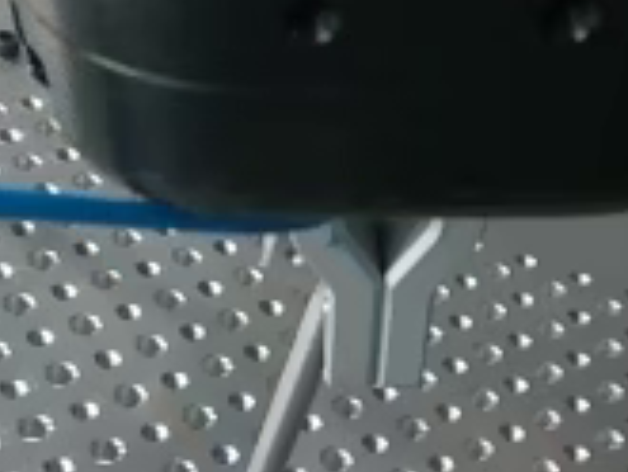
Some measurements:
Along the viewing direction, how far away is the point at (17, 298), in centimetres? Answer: About 33.4 centimetres.
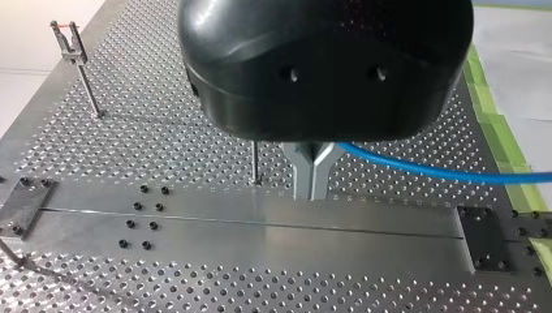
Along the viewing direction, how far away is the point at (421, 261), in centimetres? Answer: About 51.2 centimetres.
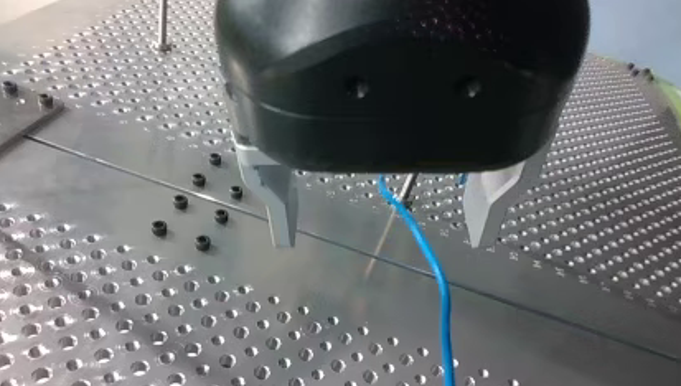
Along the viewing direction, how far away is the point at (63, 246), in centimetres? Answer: About 31.1 centimetres.
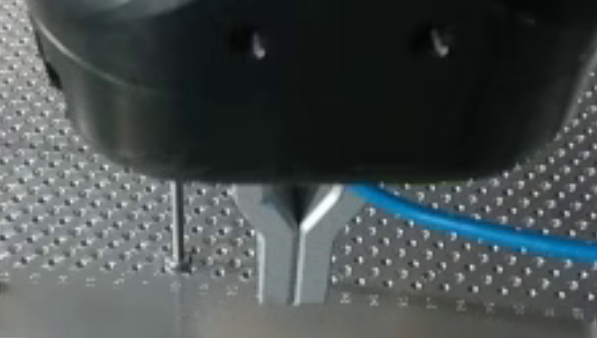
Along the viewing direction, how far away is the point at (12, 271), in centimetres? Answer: About 56.5 centimetres.
